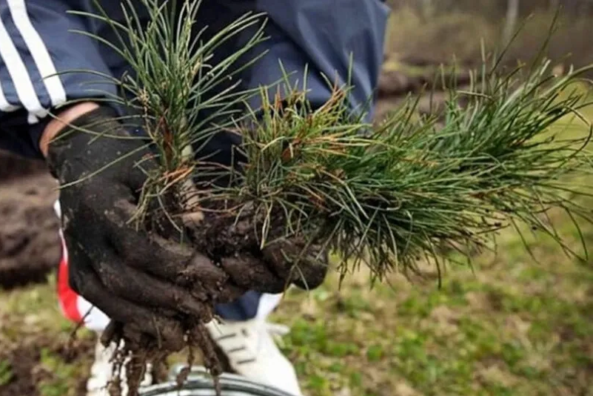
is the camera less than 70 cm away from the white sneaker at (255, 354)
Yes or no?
no
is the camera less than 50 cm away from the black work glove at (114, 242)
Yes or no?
no
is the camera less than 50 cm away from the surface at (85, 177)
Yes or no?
no
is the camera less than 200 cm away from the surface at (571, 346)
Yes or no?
yes
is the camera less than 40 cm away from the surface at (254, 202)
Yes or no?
no
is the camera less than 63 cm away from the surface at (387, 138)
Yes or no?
no
